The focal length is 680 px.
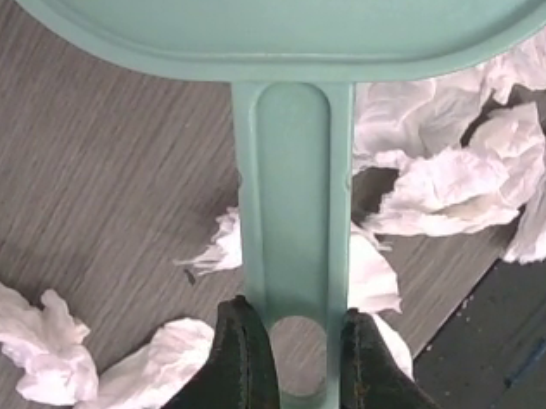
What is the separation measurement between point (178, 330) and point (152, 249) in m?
0.04

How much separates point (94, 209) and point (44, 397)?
2.96 inches

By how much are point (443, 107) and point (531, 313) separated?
0.436 ft

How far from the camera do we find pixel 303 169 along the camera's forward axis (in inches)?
4.96

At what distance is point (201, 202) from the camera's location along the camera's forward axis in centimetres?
25.9

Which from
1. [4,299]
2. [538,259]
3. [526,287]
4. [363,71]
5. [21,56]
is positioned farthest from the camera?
[526,287]

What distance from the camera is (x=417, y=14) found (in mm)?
113

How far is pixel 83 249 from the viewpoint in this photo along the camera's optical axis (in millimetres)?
259

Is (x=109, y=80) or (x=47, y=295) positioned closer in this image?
(x=109, y=80)

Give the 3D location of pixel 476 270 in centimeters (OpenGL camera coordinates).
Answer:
(9.3, -3.0, -30.5)

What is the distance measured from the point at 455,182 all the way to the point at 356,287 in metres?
0.06

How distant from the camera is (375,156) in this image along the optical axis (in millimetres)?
253

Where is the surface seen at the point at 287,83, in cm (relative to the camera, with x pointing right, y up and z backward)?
(0.3, 2.1, -12.0)

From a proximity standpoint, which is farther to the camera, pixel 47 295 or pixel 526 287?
pixel 526 287

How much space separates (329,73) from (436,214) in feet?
0.53

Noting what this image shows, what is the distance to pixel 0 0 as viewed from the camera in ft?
0.70

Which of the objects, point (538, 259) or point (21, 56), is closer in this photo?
point (21, 56)

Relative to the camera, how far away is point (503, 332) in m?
0.33

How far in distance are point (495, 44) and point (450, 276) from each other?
0.672 feet

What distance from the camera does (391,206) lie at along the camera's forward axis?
262 millimetres

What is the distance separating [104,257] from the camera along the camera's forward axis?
263 mm

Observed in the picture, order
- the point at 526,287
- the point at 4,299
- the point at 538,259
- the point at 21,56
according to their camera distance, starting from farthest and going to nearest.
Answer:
the point at 526,287 > the point at 538,259 > the point at 4,299 > the point at 21,56

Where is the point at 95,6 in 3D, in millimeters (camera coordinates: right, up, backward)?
(-29, 33, -116)
